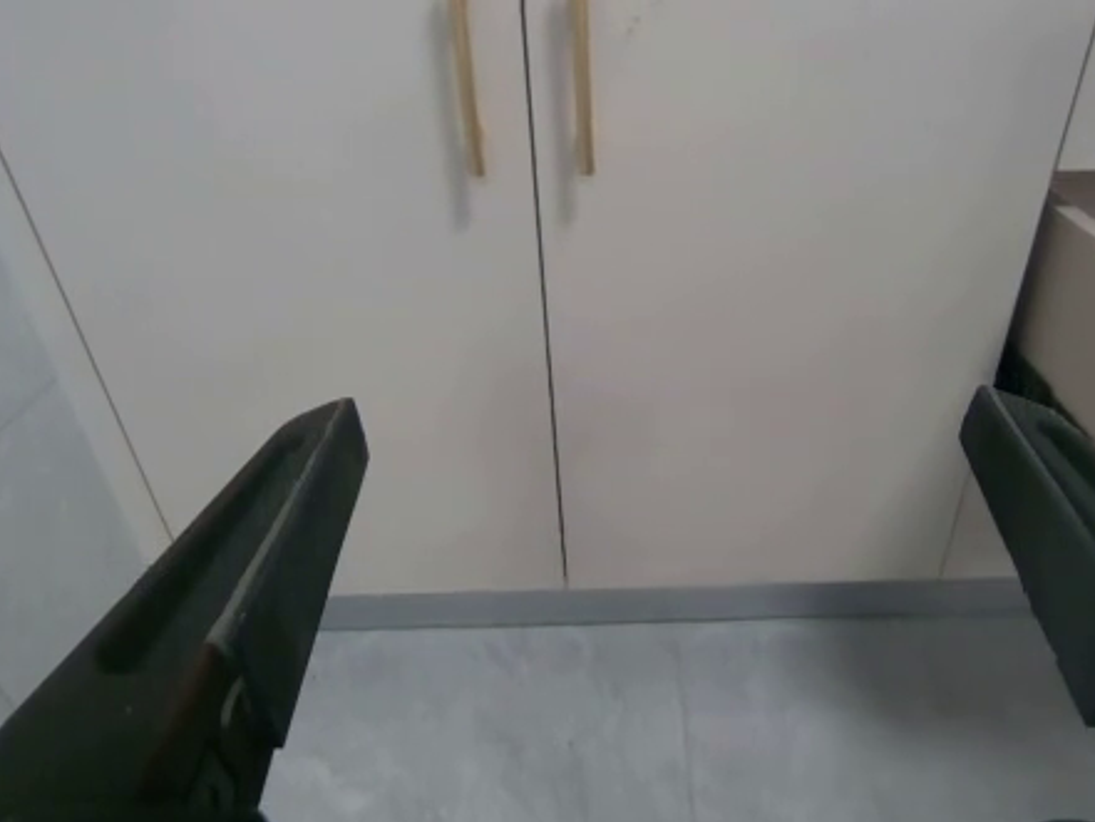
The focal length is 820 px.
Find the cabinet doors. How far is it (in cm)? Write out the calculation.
Pixel: (525, 224)
Opposite edges: (71, 306), (536, 271)
Size in the image = sqrt((536 - 71)^2 + (306 - 271)^2) = 466 px
Real size ≈ 40.1 cm
Depth = focal length * real size / size in the image = 820 * 40.1 / 466 = 70.6 cm
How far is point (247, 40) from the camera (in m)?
0.57
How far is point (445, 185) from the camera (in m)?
0.64
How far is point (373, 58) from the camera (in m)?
0.58
